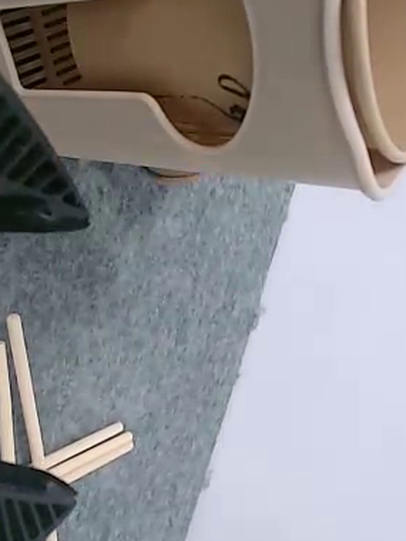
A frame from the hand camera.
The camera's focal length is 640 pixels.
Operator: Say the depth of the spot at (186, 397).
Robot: 16.2 inches.
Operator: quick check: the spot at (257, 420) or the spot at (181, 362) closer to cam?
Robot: The spot at (181, 362).
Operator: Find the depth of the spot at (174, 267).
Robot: 14.8 inches.
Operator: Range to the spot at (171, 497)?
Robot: 16.3 inches.
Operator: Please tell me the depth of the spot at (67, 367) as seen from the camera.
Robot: 12.3 inches.
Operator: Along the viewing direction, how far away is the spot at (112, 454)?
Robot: 13.7 inches.
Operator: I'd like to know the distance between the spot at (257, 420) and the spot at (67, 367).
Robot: 7.6 inches.
